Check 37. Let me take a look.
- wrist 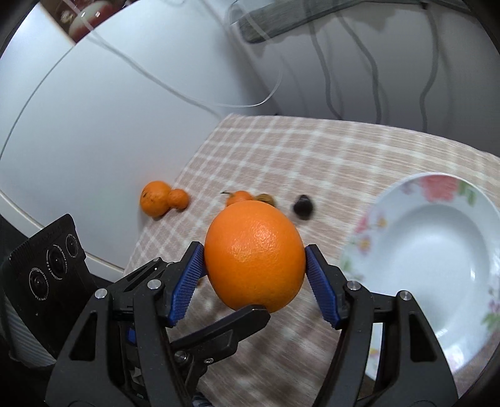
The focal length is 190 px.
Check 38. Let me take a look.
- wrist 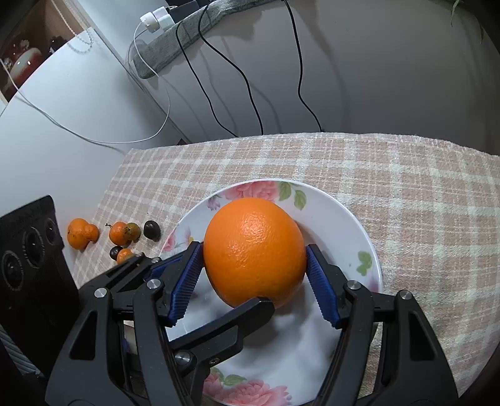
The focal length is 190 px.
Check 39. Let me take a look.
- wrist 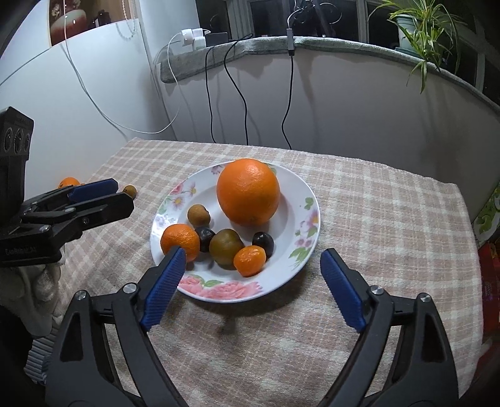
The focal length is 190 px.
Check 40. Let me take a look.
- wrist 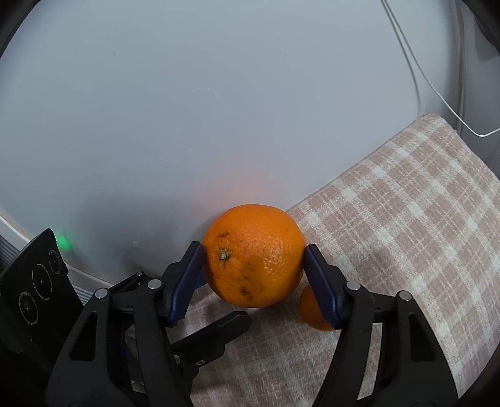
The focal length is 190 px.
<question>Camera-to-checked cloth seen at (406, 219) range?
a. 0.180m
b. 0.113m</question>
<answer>b.</answer>
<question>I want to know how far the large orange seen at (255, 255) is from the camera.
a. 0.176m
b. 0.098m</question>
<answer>b.</answer>
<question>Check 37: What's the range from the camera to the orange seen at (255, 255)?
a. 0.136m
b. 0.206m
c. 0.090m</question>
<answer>c.</answer>
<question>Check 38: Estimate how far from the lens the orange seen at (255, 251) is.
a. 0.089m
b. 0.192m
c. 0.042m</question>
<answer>a.</answer>
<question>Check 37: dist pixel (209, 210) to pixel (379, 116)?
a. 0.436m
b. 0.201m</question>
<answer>a.</answer>
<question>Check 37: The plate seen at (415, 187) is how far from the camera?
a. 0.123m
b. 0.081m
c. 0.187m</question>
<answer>a.</answer>
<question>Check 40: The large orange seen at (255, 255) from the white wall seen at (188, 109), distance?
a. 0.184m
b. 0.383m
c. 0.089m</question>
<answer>c.</answer>
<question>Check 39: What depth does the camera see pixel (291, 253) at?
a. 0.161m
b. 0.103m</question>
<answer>a.</answer>
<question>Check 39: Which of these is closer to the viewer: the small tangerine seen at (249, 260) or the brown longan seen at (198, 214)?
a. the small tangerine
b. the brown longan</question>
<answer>a.</answer>
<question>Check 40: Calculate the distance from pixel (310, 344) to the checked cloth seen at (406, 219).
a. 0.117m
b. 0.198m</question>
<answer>a.</answer>
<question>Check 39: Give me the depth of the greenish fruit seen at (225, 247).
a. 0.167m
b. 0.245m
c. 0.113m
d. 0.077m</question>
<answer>a.</answer>
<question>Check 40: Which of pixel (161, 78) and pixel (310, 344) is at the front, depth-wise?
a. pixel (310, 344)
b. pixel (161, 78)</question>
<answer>b.</answer>
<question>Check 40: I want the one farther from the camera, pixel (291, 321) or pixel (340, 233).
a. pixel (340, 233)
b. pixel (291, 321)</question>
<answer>a.</answer>
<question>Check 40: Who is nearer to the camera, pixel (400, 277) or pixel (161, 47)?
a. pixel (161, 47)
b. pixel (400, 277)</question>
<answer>a.</answer>
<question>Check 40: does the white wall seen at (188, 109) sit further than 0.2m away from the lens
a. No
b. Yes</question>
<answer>a.</answer>
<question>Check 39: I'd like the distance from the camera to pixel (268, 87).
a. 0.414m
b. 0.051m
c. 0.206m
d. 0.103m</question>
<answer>a.</answer>
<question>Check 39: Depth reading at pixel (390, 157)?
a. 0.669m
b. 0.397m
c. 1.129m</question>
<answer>b.</answer>
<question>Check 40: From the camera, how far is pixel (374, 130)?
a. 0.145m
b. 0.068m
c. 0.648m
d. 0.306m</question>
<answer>a.</answer>
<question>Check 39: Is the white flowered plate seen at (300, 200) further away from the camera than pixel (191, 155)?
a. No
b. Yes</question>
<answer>a.</answer>
